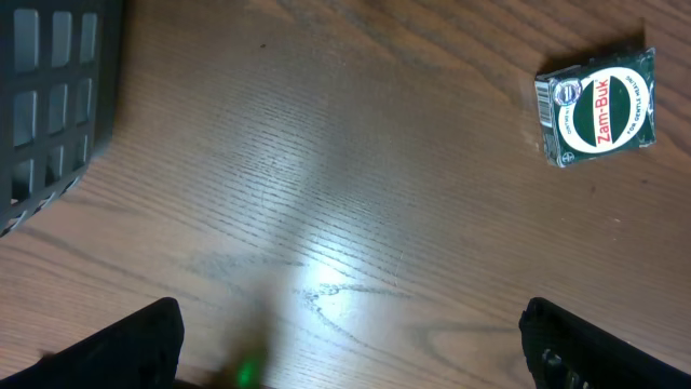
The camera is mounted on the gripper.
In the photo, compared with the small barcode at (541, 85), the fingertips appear lower.
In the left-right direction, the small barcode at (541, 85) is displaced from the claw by 13 cm right.
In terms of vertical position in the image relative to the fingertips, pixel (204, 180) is further up.
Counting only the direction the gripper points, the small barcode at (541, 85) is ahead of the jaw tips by 17 cm.
